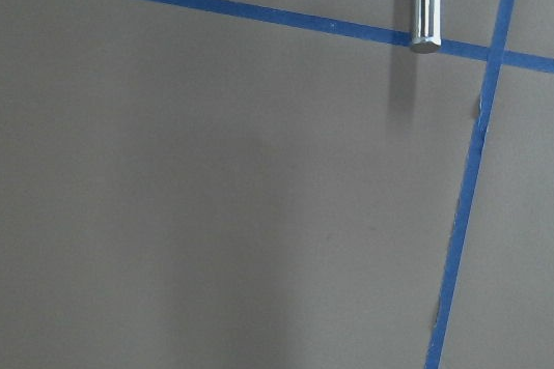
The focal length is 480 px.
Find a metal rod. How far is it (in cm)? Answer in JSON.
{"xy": [425, 20], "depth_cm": 28.8}
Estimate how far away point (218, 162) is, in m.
0.352
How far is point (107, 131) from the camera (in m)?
0.352
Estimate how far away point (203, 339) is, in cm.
36.0
